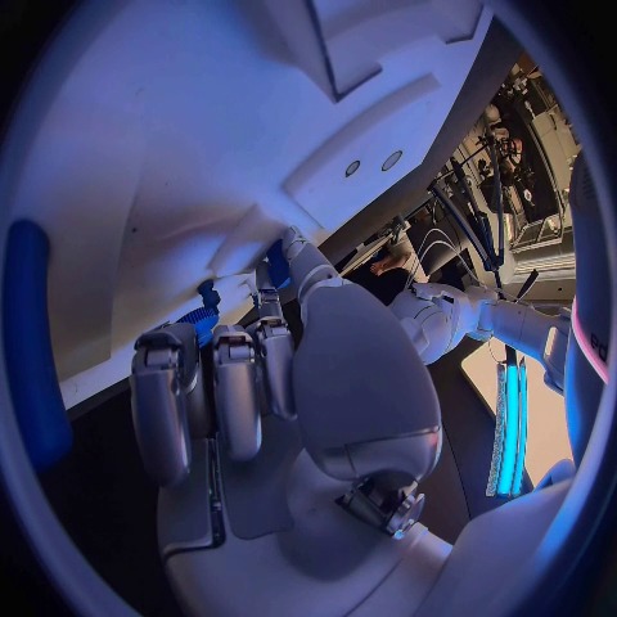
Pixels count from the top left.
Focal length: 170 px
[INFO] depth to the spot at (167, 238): 6.2 centimeters
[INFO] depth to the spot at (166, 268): 7.6 centimeters
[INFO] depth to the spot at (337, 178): 10.0 centimeters
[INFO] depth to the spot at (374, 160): 10.2 centimeters
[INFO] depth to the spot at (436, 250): 116.7 centimeters
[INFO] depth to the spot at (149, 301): 8.3 centimeters
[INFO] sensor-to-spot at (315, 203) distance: 11.4 centimeters
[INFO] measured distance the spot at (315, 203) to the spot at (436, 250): 155.9 centimeters
